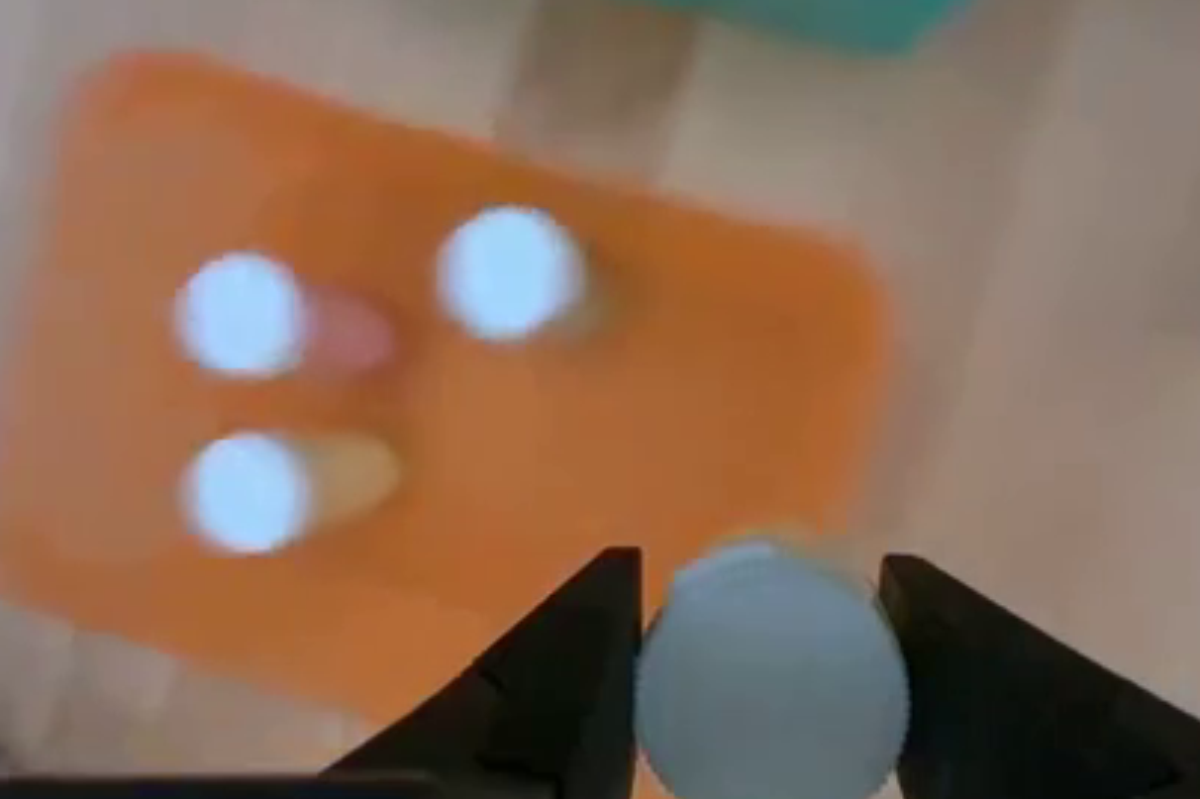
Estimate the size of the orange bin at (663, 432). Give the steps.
Actual span ≈ 18.4 cm
Edges: (21, 315), (761, 526)
Span in the image = √((761 − 21)² + (526 − 315)²) = 769 px
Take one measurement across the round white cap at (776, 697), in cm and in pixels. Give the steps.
Actual span ≈ 2.6 cm
Edges: (647, 637), (897, 754)
Span in the image = √((897 − 647)² + (754 − 637)²) = 276 px
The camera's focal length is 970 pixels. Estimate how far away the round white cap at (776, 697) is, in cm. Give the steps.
Depth = focal length × actual span ÷ span in the image = 970 × 2.6 ÷ 276 = 9.1 cm
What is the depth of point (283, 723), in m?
0.28
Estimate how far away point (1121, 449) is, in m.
0.26
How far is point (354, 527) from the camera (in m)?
0.28
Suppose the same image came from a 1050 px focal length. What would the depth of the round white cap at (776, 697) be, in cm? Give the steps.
Depth = focal length × actual span ÷ span in the image = 1050 × 2.6 ÷ 276 = 9.9 cm
